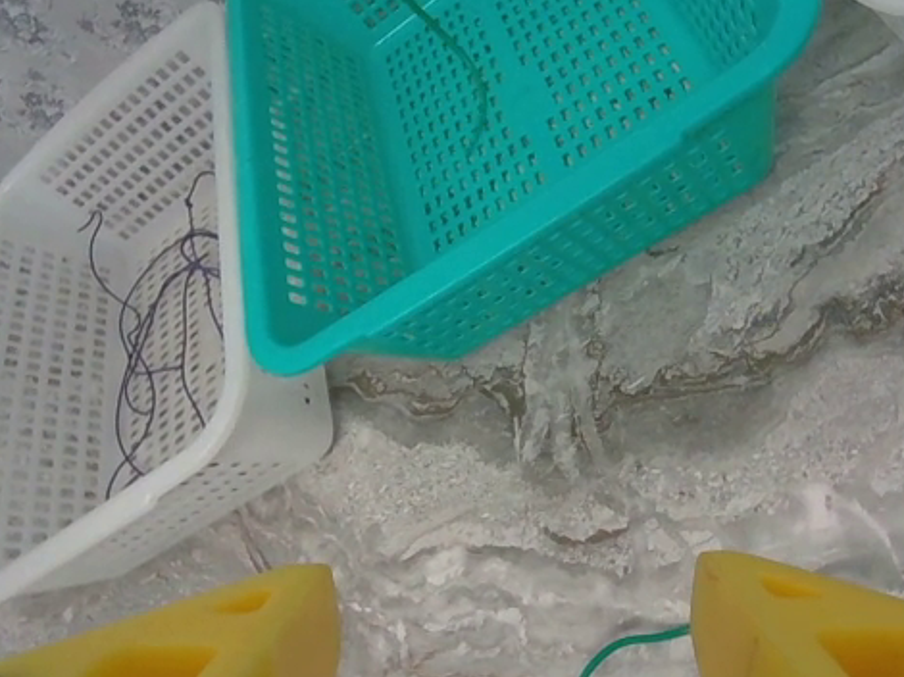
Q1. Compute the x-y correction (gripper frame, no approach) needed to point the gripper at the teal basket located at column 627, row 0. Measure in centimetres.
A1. Right: 7.1 cm / up: 4.9 cm

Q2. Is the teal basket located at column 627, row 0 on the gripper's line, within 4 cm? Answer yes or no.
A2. No

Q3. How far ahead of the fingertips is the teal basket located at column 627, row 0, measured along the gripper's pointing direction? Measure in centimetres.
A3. 39.4 cm

